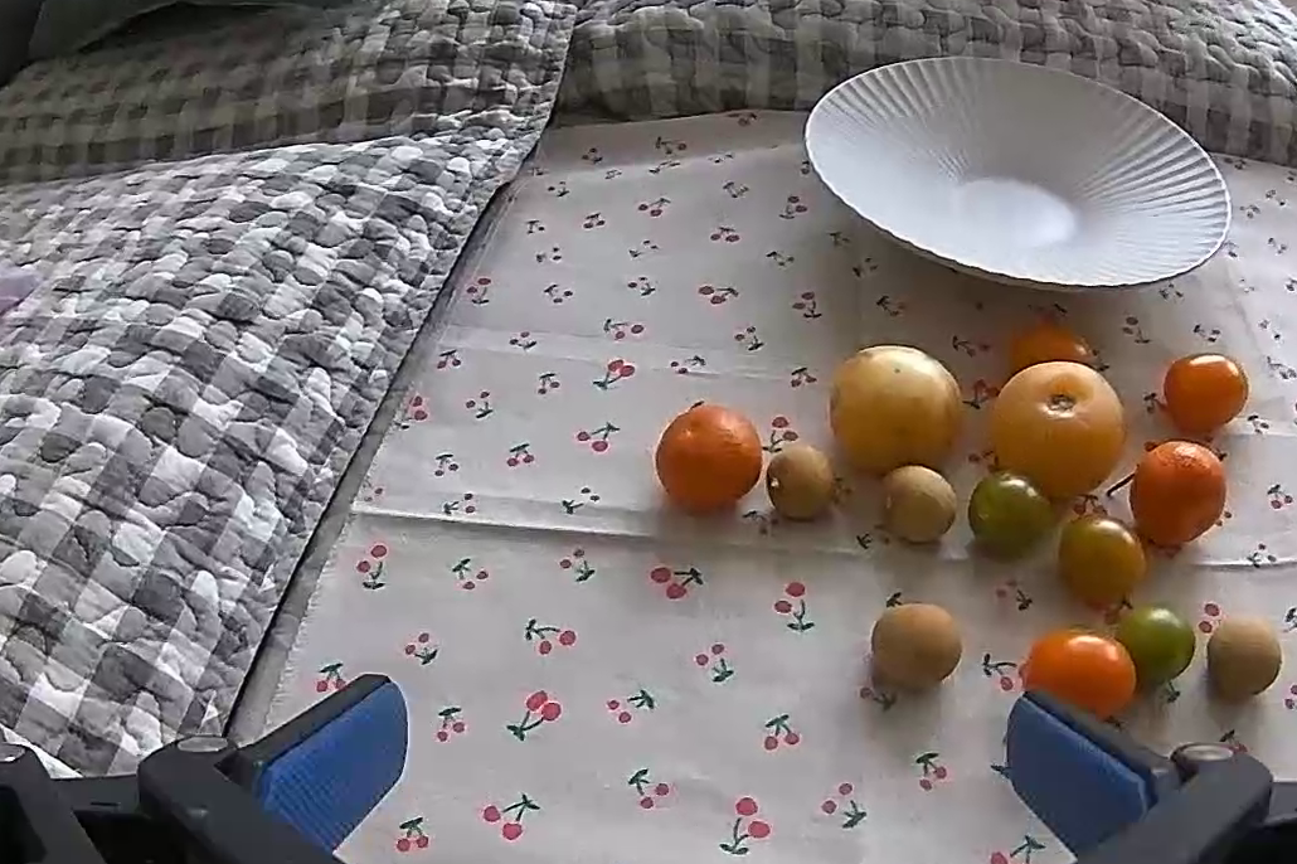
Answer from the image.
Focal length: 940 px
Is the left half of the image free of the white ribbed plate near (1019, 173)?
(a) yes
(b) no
a
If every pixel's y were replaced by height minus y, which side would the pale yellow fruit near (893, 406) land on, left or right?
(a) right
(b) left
a
